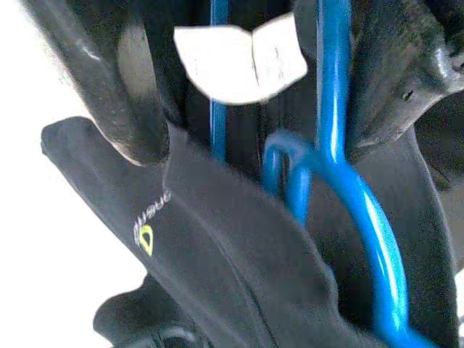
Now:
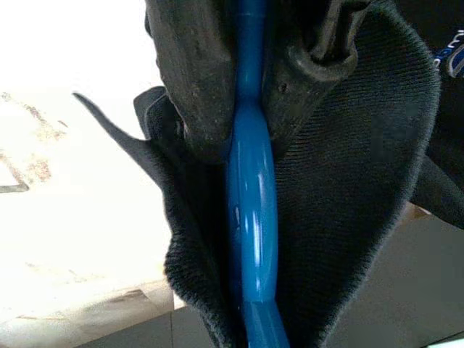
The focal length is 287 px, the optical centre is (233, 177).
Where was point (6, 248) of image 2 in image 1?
out of view
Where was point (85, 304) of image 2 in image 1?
out of view
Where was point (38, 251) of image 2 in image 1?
out of view
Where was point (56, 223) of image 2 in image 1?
[23, 330]
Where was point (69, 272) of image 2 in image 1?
out of view
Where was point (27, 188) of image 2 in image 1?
out of view
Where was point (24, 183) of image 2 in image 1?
out of view
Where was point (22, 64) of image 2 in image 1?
out of view
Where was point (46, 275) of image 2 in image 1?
out of view
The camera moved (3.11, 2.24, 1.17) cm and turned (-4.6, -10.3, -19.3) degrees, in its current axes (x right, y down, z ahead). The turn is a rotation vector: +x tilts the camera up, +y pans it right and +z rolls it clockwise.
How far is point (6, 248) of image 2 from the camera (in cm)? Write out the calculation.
Same point in image 1: out of view, so can't triangulate
Depth by eye ≈ 95.7 cm
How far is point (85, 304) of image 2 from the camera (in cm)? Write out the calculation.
Same point in image 1: out of view, so can't triangulate
Depth by eye ≈ 114.1 cm
